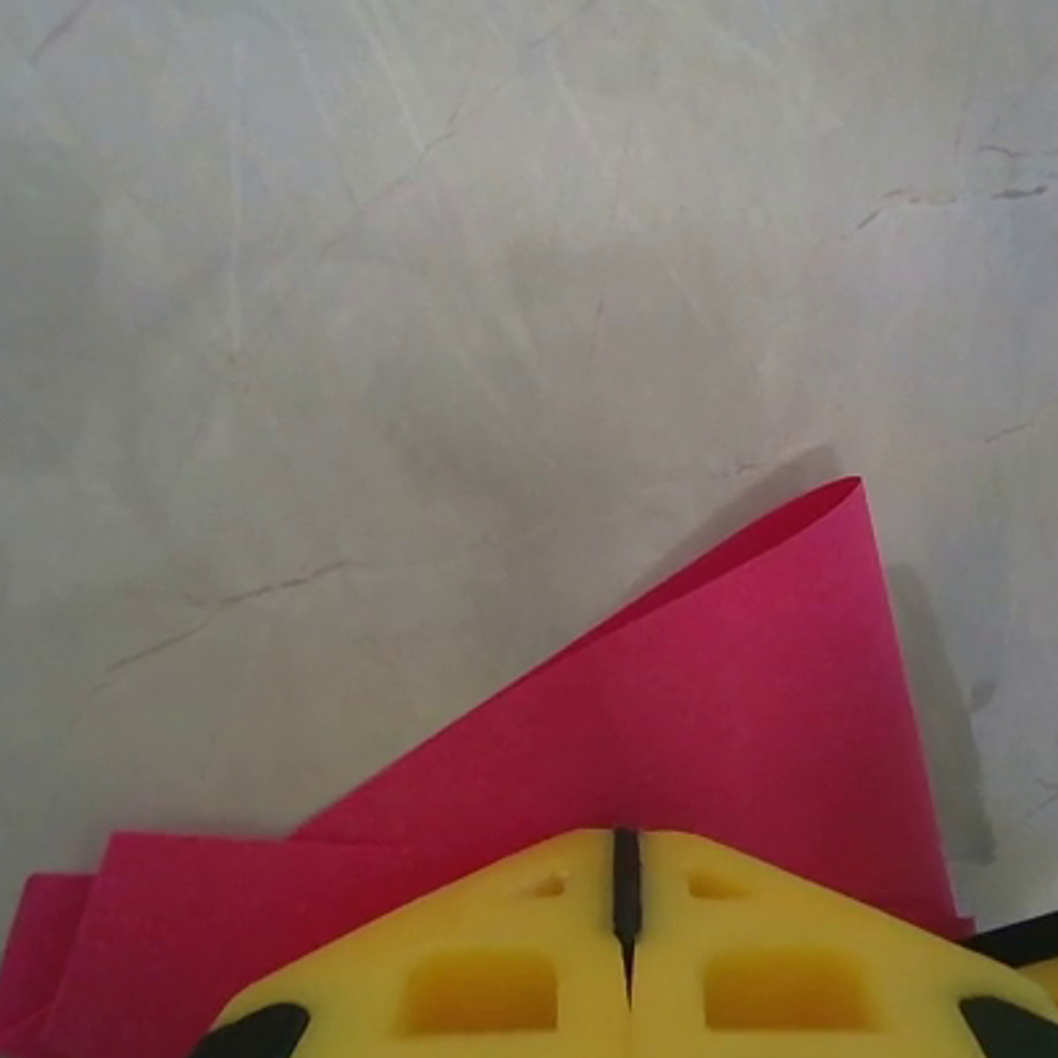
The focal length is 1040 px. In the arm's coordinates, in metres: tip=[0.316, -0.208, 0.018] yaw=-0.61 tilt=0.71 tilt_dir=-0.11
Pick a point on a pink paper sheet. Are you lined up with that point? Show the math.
Pink paper sheet: at (735, 714)
Where the gripper would land if lowered straight down: (608, 878)
Error right in the image ~ 0.014 m
Error up in the image ~ 0.013 m
Image right, in the arm's axes = (cos(yaw), sin(yaw)) = (cos(-0.61), sin(-0.61)) = (0.820, -0.573)
Image up, in the arm's axes = (-sin(yaw), cos(yaw)) = (0.573, 0.820)
Move = error right * image right + error up * image up = 0.014 * (0.820, -0.573) + 0.013 * (0.573, 0.820) = (0.019, 0.003) m
Goal = tip + move = (0.316, -0.208) + (0.019, 0.003) = (0.335, -0.205) m
Length of the move = sqrt(0.019**2 + 0.003**2) = 0.019 m
Lined up (within 0.02 m)? 0.019 < 0.02, so yes
